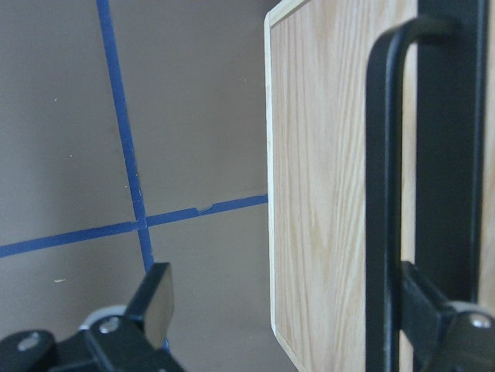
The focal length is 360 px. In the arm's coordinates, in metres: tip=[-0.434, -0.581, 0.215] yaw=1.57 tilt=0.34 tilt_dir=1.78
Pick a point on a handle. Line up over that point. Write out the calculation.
Handle: at (387, 57)
Going straight down, the gripper lands at: (199, 196)
Offset right in the image ≈ 0.030 m
Offset up in the image ≈ 0.087 m
Image right, in the arm's axes = (cos(yaw), sin(yaw)) = (cos(1.57), sin(1.57)) = (0.001, 1.000)
Image up, in the arm's axes = (-sin(yaw), cos(yaw)) = (-1.000, 0.001)
Move = offset right * image right + offset up * image up = 0.030 * (0.001, 1.000) + 0.087 * (-1.000, 0.001) = (-0.087, 0.030) m
Target = tip + move = (-0.434, -0.581) + (-0.087, 0.030) = (-0.521, -0.551) m
Distance to move = sqrt((-0.087)^2 + 0.030^2) = 0.092 m
Lined up before the move (within 0.02 m)? 0.092 >= 0.02, so no
